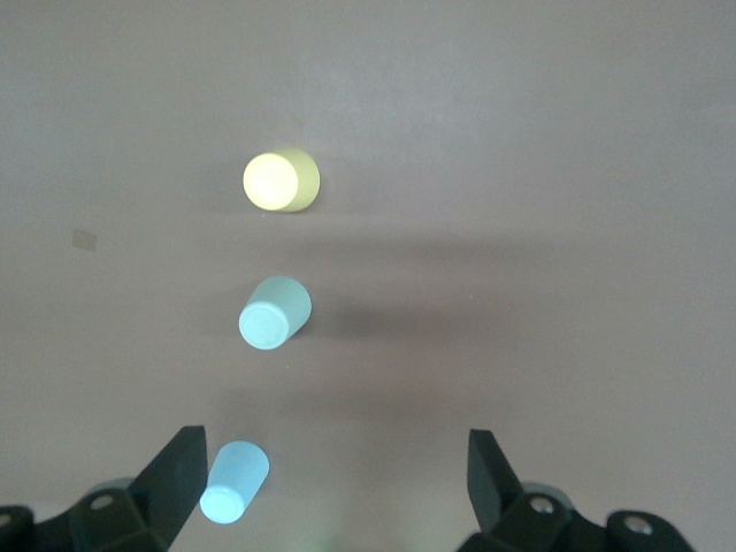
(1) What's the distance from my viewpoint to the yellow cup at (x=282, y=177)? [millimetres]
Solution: ~450 millimetres
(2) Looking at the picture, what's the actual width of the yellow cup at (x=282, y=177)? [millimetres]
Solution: ~63 millimetres
